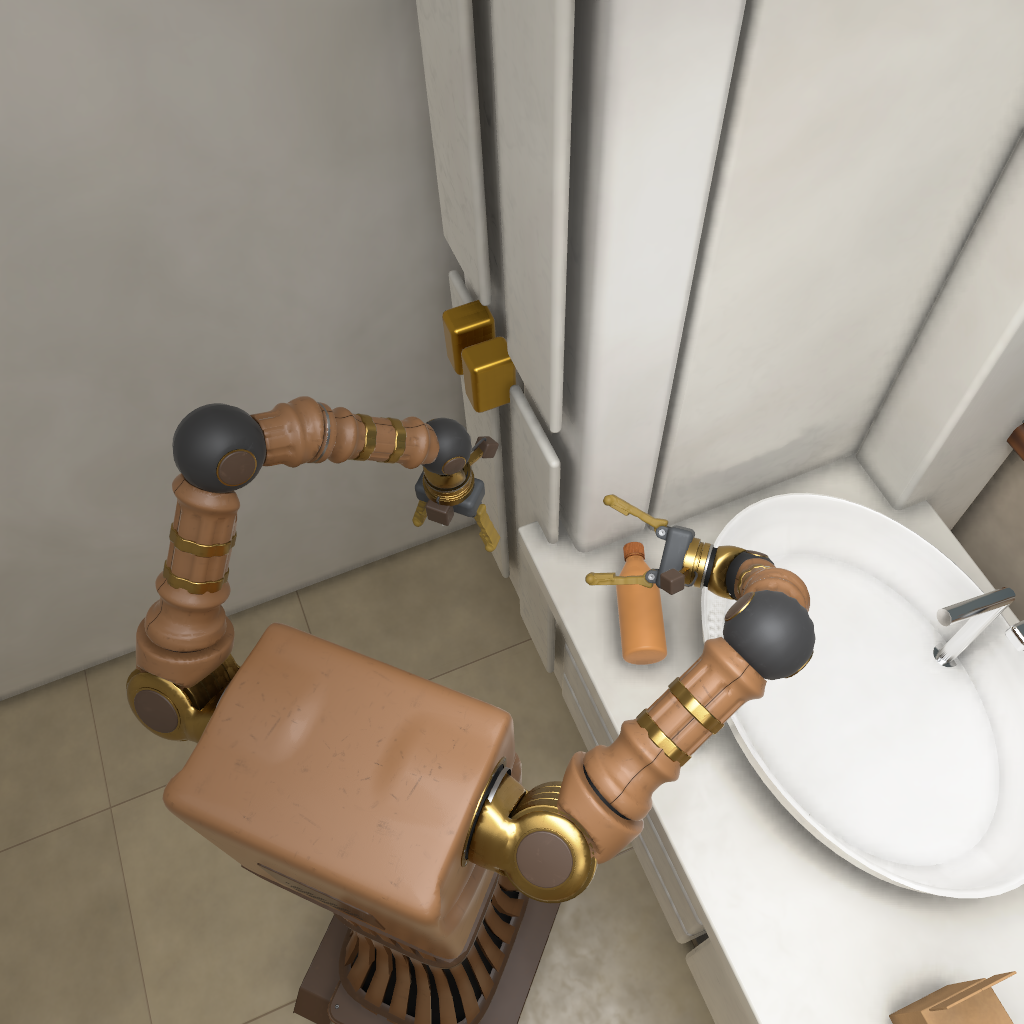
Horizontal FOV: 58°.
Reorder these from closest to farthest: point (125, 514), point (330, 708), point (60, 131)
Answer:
point (330, 708), point (60, 131), point (125, 514)

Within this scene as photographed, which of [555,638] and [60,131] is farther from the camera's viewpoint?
[555,638]

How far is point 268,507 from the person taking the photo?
89.26 inches

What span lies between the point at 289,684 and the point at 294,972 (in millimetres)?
1429

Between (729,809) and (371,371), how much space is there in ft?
3.787

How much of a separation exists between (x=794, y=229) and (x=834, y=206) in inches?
2.14

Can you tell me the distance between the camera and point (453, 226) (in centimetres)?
151.6

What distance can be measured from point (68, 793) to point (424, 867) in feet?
5.926

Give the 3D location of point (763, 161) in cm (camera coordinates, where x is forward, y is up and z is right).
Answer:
(101.8, 38.4, 27.6)

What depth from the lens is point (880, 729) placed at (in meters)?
1.487

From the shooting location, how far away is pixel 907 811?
4.664 ft

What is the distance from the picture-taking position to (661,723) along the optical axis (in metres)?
0.966

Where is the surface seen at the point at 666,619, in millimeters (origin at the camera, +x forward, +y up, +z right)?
(1608, -186, 268)

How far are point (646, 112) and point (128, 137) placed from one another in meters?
0.865

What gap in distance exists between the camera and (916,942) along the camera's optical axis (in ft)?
4.396

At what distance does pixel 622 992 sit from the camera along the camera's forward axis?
2099 mm

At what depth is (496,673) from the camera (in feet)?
8.184

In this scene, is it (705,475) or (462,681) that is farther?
(462,681)

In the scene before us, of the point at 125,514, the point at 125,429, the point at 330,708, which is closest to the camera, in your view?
the point at 330,708

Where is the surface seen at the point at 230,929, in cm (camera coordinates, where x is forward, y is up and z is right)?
(218.9, -98.5, -66.4)

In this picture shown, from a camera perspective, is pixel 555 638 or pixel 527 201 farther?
pixel 555 638

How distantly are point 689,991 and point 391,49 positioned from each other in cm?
200.4

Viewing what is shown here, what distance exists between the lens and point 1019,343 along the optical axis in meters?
1.323
